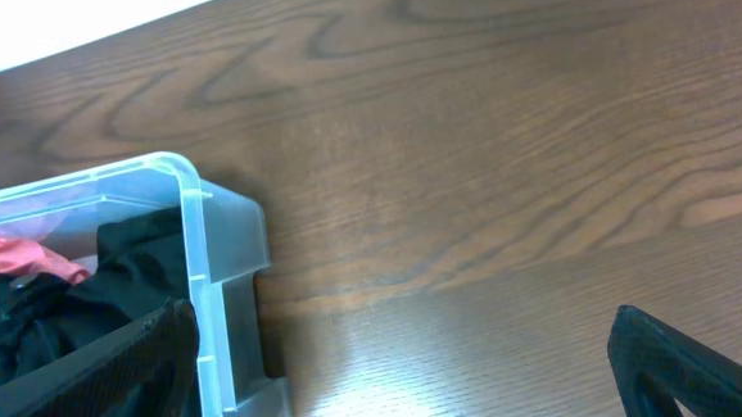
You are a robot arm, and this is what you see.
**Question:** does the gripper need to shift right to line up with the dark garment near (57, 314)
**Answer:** Nope.

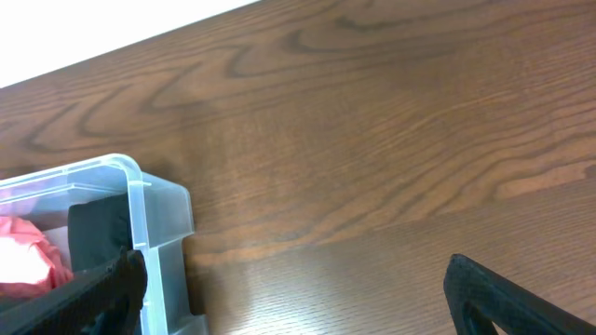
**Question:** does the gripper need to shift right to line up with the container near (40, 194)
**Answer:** Nope.

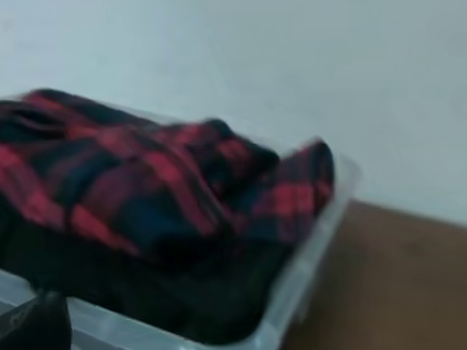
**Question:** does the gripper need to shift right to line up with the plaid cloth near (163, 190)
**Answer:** Nope.

